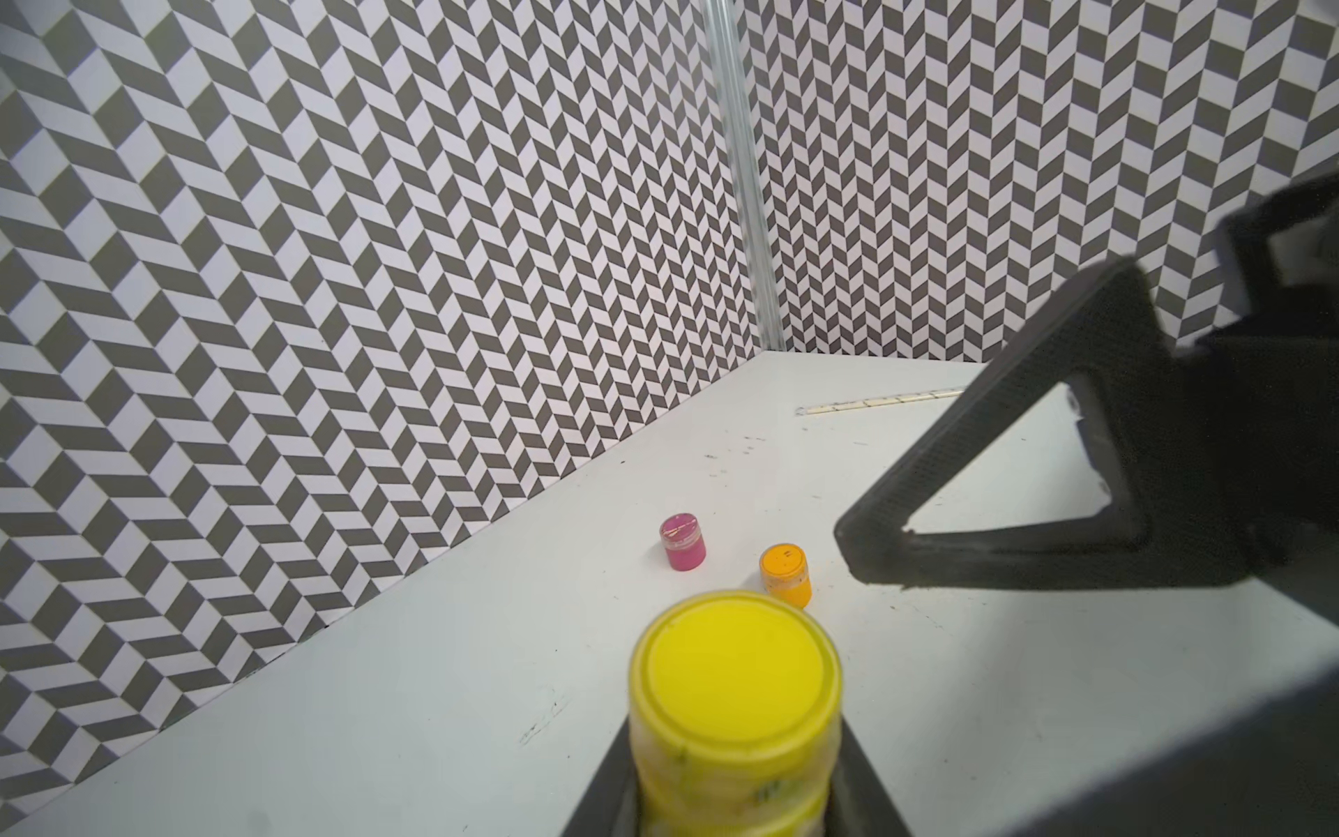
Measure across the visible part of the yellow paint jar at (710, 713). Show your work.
Actual size ≈ 2.9 cm
Opposite edges: (630, 713), (841, 713)
Apparent size = 841 − 630 = 211 px
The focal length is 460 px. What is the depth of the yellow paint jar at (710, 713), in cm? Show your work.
Depth = focal length × actual size / apparent size = 460 × 2.9 / 211 = 6.3 cm
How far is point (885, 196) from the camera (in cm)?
63.4
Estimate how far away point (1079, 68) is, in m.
0.472
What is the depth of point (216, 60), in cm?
34.8
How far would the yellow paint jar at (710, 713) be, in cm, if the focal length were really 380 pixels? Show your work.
Depth = focal length × actual size / apparent size = 380 × 2.9 / 211 = 5.2 cm
